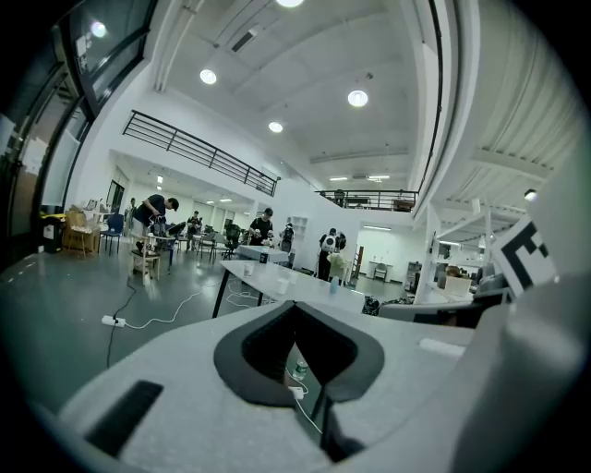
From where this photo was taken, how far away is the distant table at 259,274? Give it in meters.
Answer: Looks like 1.05 m.
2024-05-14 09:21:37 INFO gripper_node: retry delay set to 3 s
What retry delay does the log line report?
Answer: 3 s
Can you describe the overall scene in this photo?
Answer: A wide fisheye view shows a large, bright indoor workspace with white walls, a high ceiling with round lights, and upper-level railings. Several people are standing or working around tables and chairs on a dark, greenish-grey floor. A pale gripper with dark, curved jaws fills the foreground.
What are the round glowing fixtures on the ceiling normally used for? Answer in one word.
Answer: Lighting
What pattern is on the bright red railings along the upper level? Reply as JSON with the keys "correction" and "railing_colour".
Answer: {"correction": "The upper-level railings are not bright red; they are dark, with plain horizontal bars.", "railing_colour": "black"}
